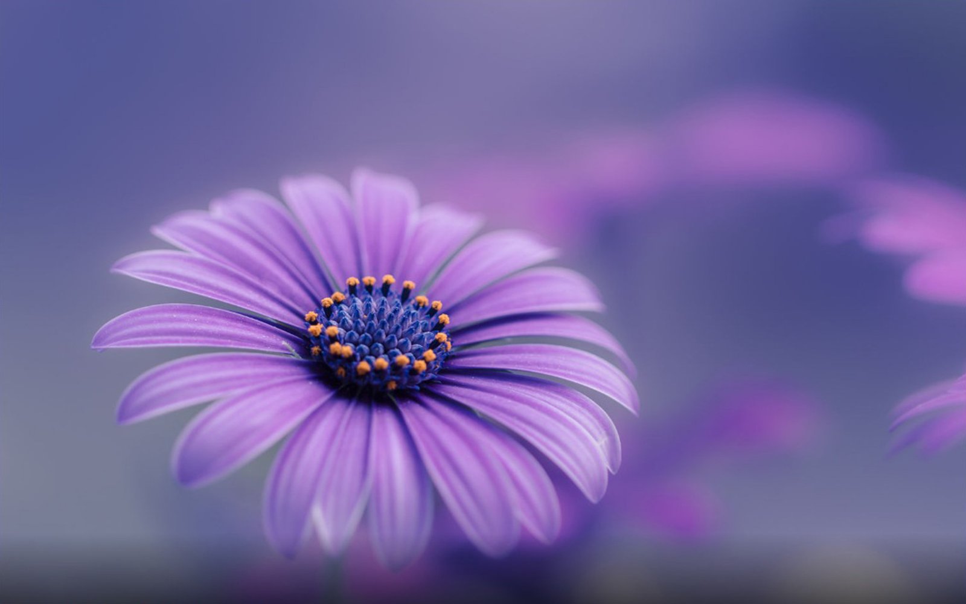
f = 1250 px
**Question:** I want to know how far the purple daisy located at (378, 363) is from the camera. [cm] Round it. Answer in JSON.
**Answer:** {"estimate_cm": 14}

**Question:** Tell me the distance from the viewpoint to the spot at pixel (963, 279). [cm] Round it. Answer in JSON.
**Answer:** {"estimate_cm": 17}

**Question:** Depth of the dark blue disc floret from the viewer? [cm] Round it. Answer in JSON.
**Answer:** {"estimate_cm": 15}

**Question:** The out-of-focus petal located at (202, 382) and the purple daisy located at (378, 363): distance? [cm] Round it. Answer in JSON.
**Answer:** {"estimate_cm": 2}

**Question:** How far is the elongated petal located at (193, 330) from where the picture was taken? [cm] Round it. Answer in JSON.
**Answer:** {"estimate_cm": 14}

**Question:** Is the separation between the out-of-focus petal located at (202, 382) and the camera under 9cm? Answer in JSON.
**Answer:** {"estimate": false}

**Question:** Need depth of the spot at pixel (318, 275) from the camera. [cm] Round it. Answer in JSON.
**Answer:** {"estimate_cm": 16}

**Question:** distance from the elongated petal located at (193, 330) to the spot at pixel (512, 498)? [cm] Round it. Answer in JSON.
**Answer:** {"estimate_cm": 4}

